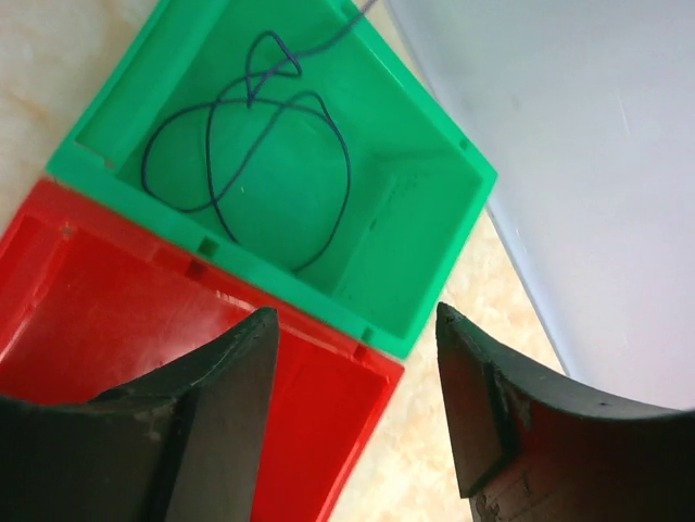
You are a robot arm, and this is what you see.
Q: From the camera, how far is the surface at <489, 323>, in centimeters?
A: Looks like 39.3cm.
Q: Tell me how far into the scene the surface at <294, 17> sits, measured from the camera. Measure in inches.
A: Looks like 7.3in.
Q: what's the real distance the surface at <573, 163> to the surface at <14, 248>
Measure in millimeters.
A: Straight line: 313mm.
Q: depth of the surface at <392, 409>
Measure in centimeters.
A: About 33.8cm.
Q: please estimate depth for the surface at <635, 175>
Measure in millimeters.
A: I'd estimate 264mm.
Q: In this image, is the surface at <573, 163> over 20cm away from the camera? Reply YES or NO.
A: YES.
